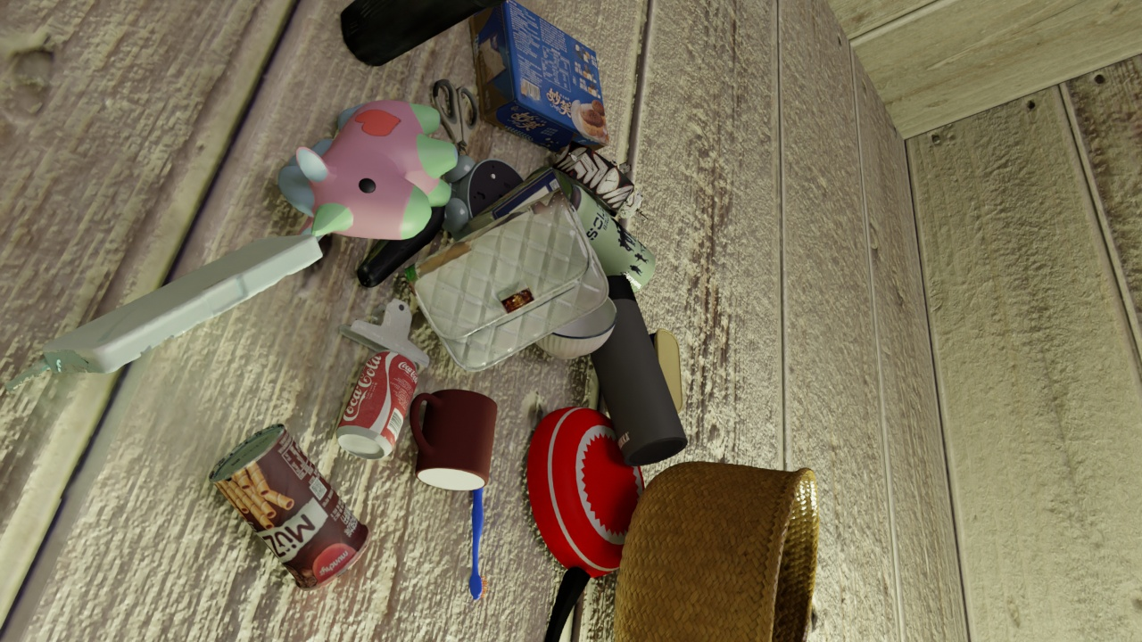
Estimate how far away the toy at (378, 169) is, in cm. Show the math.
Edges: (282, 167), (454, 167)
Actual size across the line of sight ≈ 16.9 cm
Size in the image = 454 - 282 = 172 px
Focal length ≈ 820 px
Distance = focal length · actual size / size in the image = 820 · 16.9 / 172 = 80.6 cm
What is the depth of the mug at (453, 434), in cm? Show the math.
Edges: (453, 389), (453, 490)
Actual size across the line of sight ≈ 10.2 cm
Size in the image = 490 - 389 = 101 px
Distance = focal length · actual size / size in the image = 820 · 10.2 / 101 = 82.8 cm
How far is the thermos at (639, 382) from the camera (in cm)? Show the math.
Edges: (609, 278), (670, 457)
Actual size across the line of sight ≈ 24.5 cm
Size in the image = √((670 - 609)² + (457 - 278)²) = 189 px
Distance = focal length · actual size / size in the image = 820 · 24.5 / 189 = 106.3 cm
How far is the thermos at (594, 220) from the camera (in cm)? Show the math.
Edges: (537, 172), (648, 282)
Actual size across the line of sight ≈ 21.5 cm
Size in the image = √((648 - 537)² + (282 - 172)²) = 156 px
Distance = focal length · actual size / size in the image = 820 · 21.5 / 156 = 113.0 cm
